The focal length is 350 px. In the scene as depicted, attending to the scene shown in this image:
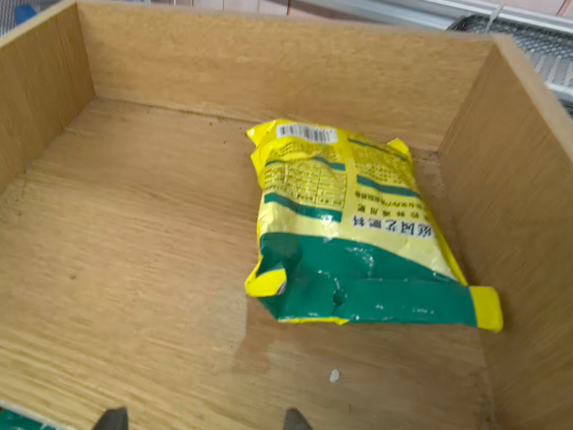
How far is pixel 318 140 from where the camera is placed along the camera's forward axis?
0.235 metres

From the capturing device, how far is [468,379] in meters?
0.185

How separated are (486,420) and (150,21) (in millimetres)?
302

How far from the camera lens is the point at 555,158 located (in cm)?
18.0

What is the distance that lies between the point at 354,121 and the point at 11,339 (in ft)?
0.881

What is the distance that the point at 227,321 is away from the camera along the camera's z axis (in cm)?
18.2

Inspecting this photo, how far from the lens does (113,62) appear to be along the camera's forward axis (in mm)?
272

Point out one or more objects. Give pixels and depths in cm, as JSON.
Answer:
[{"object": "yellow-and-green fertilizer bag", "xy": [349, 226], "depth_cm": 19.5}]

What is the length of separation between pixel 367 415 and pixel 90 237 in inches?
6.83

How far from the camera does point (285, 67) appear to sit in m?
0.280

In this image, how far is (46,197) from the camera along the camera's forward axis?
0.208m

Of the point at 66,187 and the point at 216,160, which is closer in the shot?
the point at 66,187

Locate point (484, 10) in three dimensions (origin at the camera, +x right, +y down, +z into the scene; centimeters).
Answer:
(18.9, -19.0, 41.3)

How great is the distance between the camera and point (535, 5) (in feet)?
1.296

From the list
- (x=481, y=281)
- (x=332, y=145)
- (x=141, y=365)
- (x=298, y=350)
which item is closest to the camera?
(x=141, y=365)

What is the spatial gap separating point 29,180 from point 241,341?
17.8 cm

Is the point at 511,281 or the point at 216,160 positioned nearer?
the point at 511,281

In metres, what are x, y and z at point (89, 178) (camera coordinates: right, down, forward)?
(-0.141, -0.025, 0.229)
